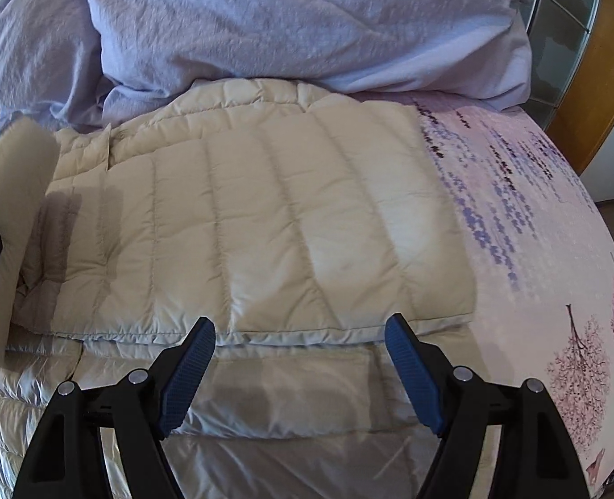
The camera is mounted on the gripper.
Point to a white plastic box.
Not in view.
